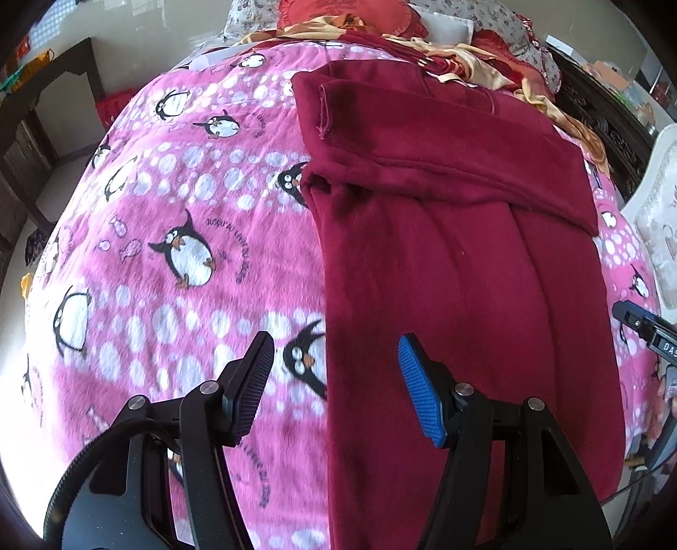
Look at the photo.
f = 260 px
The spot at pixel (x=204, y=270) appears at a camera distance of 0.156 meters.
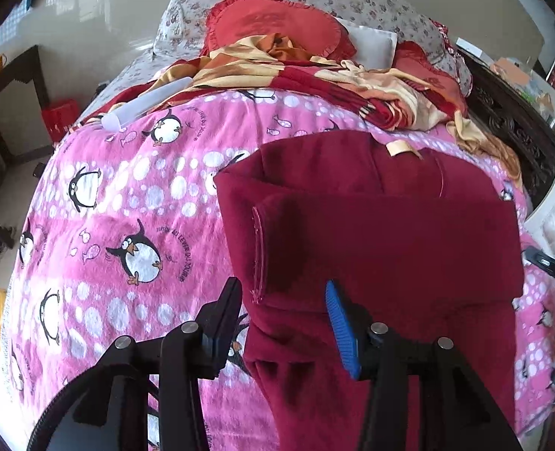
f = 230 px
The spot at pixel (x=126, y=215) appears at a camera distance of 0.178 meters.
